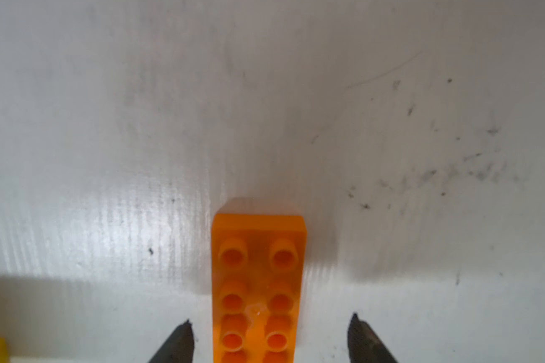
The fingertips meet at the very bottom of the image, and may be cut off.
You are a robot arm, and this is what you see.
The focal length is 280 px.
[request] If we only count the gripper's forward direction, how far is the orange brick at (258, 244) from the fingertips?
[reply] 0.011 meters
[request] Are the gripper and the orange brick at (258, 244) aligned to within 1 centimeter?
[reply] nope
